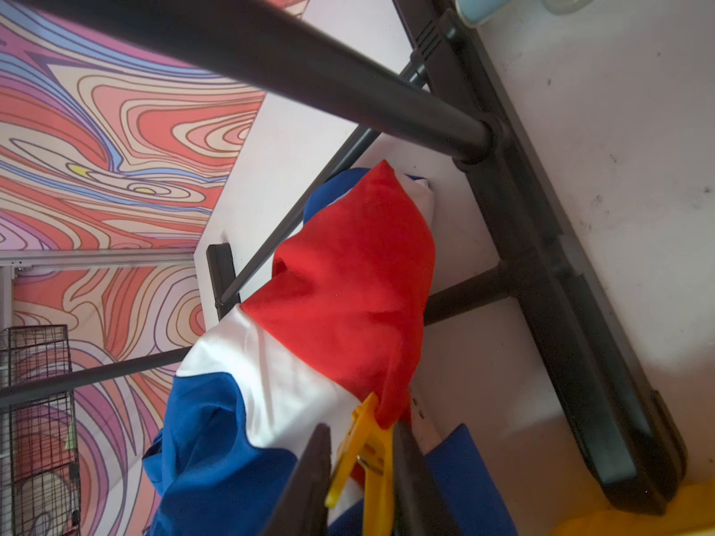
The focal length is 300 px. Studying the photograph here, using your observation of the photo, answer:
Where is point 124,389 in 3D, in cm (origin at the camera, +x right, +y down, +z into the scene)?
(-55.7, 27.2, 73.3)

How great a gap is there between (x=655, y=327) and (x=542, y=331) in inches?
2.16

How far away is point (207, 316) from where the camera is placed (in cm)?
80.6

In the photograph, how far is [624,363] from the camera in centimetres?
14.6

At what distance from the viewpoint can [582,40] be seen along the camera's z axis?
170mm

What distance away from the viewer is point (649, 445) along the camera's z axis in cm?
13.6

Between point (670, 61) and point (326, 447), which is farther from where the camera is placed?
point (670, 61)

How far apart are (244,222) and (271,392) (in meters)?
0.477

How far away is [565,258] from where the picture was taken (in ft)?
0.508

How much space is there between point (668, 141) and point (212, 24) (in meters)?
0.205

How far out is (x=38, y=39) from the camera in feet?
1.229

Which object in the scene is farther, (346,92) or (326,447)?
(346,92)

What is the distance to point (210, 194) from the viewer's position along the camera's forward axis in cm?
71.6

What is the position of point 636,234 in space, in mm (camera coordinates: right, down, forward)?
(150, -17, 157)

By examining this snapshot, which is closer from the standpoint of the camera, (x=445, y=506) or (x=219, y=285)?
(x=445, y=506)

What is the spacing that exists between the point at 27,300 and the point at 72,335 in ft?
0.374

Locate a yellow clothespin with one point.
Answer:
[370, 445]

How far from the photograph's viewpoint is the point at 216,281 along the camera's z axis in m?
0.612
